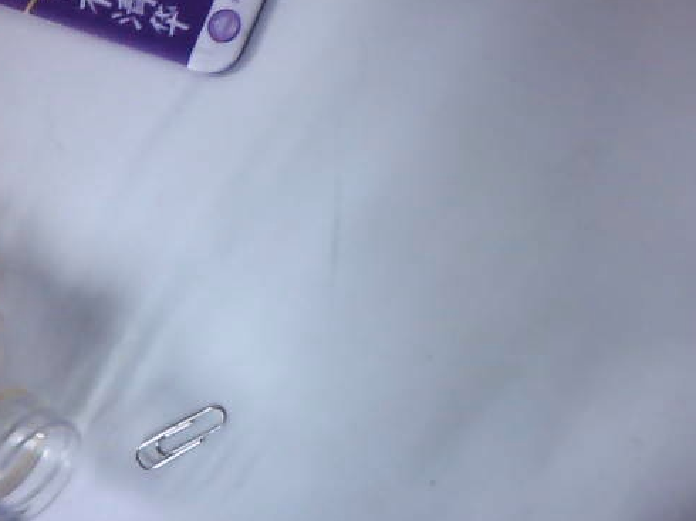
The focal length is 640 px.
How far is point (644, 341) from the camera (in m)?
0.158
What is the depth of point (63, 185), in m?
0.203
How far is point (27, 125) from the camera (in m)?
0.209
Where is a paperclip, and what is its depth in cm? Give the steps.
Pixel: (151, 459)
Edge pixels: (137, 462), (225, 412)
Apparent size = √((225 - 137)² + (462 - 412)²) = 101 px
True size ≈ 2.9 cm
Distance = focal length × true size / apparent size = 640 × 2.9 / 101 = 18.4 cm
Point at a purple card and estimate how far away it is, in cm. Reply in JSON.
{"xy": [192, 17], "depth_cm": 19.7}
